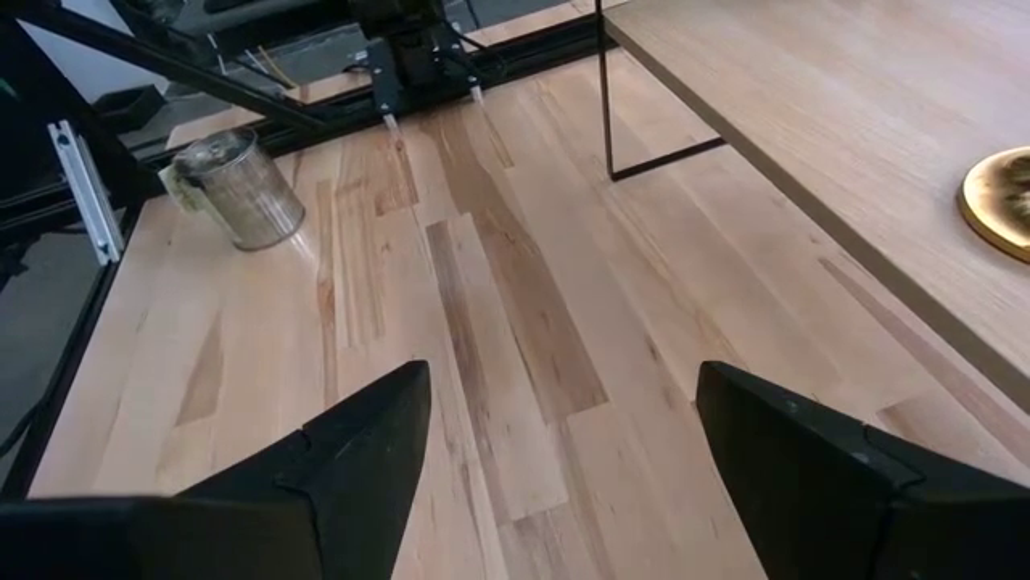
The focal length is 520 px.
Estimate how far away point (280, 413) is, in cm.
37.7
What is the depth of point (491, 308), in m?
0.405
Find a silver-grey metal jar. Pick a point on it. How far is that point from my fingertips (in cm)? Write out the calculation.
Where the fingertips would meet: at (576, 380), depth ~ 10.9 cm
Silver-grey metal jar: at (222, 163), depth ~ 46.8 cm
Forward = object depth - fingertip depth = 46.8 - 10.9 = 35.9 cm
Right of the fingertips ~ -28.4 cm
Down from the fingertips ~ -13.4 cm
Total distance = sqrt(forward**2 + right**2 + down**2) = sqrt(35.9**2 + (-28.4)**2 + (-13.4)**2) = 47.7 cm
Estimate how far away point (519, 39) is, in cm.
68.5
